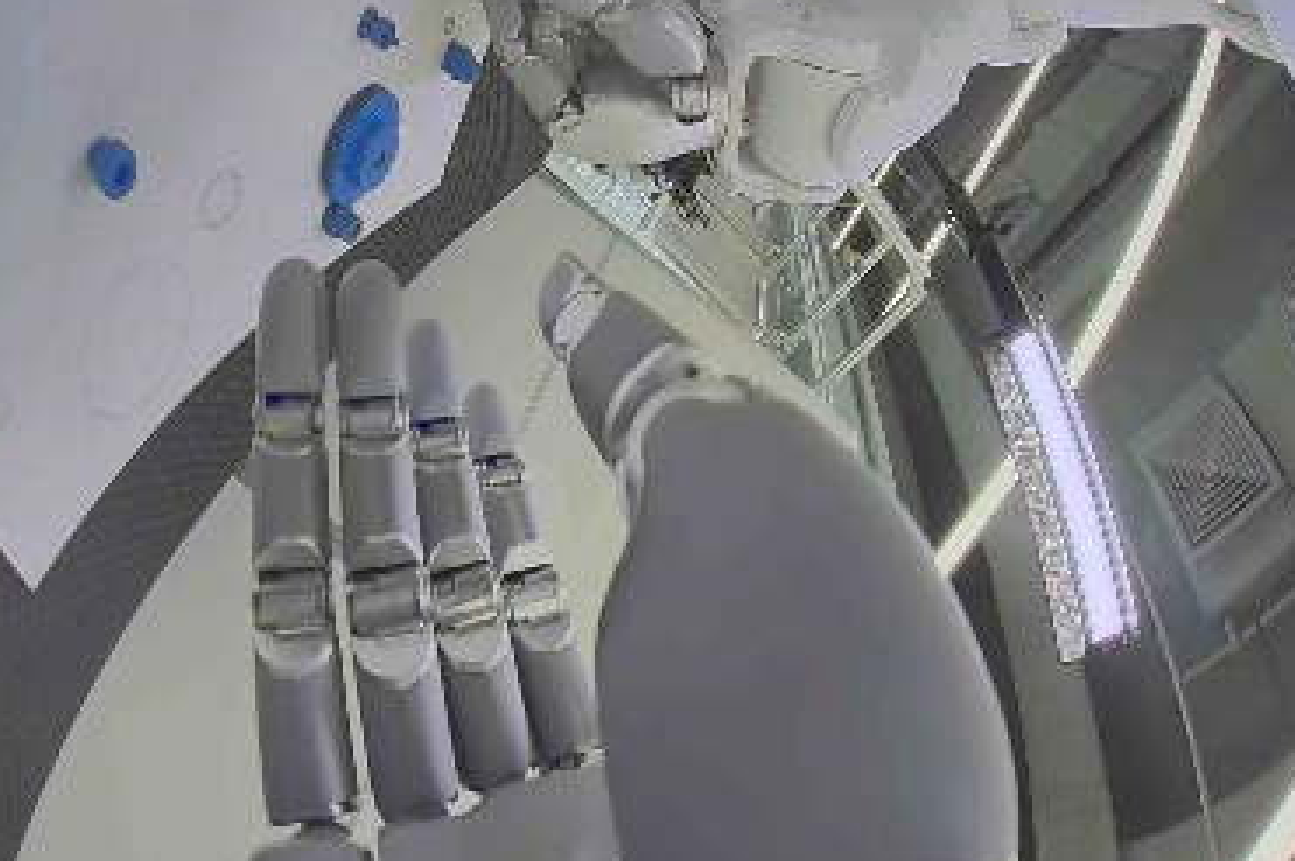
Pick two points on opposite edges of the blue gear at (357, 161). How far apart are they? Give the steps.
Real span ~ 5.6 cm
Opposite edges: (354, 202), (365, 87)
Span in pixels = sqrt((365 - 354)**2 + (202 - 87)**2) = 116 px
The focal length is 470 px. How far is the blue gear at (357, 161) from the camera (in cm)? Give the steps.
Distance = focal length * real span / span in pixels = 470 * 5.6 / 116 = 22.7 cm
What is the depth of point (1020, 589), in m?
1.85
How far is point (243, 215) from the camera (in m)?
0.18
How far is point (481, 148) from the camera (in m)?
0.45
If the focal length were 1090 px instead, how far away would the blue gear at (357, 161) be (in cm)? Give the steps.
Distance = focal length * real span / span in pixels = 1090 * 5.6 / 116 = 52.6 cm
